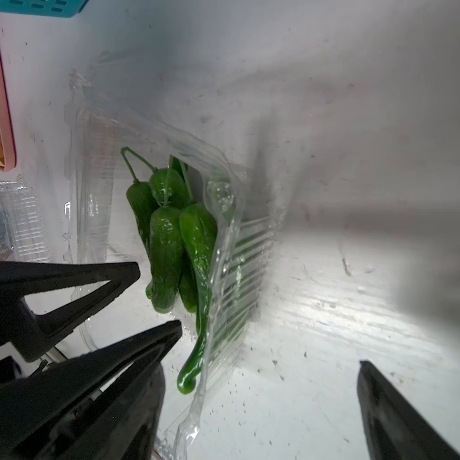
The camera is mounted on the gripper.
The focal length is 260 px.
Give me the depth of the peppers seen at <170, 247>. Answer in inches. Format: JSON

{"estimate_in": 5.7}

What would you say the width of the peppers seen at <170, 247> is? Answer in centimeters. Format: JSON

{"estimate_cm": 2.0}

